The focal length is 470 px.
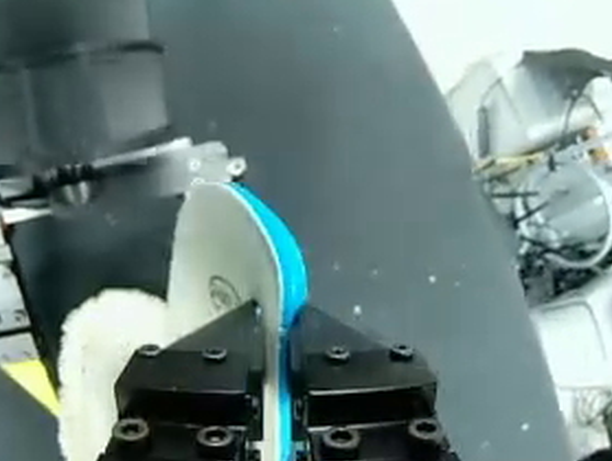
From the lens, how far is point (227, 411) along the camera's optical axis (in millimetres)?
82

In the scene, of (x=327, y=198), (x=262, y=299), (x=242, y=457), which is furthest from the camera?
(x=327, y=198)

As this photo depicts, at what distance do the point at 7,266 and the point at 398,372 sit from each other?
0.528 ft

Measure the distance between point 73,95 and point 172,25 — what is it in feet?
0.598

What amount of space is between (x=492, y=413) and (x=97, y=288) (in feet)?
0.814

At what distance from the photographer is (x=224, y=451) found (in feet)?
0.241

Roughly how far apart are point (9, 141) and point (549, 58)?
3.197ft

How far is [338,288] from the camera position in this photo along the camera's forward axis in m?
0.263

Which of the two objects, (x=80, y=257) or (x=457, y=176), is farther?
(x=457, y=176)

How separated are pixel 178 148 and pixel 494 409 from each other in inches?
9.74

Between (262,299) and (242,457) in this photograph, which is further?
(262,299)

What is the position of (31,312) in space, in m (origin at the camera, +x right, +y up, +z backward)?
(-0.119, -0.042, -0.179)

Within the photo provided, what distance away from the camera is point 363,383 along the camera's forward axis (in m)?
0.085

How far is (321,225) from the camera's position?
0.886ft

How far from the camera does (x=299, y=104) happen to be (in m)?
0.286

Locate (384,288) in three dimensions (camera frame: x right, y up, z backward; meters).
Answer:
(0.046, -0.035, -0.271)

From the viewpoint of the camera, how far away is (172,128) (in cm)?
25.9

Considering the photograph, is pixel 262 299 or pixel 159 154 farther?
pixel 159 154

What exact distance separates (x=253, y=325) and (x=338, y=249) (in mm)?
165

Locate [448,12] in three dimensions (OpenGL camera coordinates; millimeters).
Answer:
(493, 708, -1382)

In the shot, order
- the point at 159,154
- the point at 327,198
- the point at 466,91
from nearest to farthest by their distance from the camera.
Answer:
the point at 159,154
the point at 327,198
the point at 466,91

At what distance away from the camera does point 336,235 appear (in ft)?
0.888

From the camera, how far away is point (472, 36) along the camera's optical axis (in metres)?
1.383
